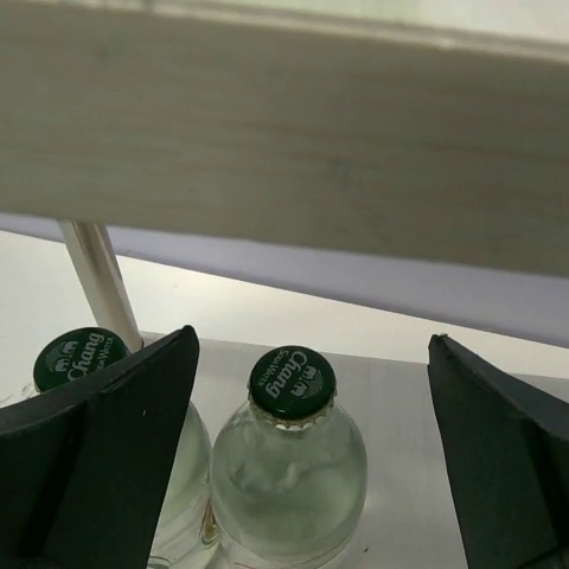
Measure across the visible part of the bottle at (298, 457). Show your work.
True span: about 6.0 cm
Edges: (212, 457), (365, 457)
Span in the image = 365 - 212 = 153 px
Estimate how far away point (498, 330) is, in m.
0.474
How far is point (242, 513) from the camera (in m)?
0.172
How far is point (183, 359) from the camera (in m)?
0.137
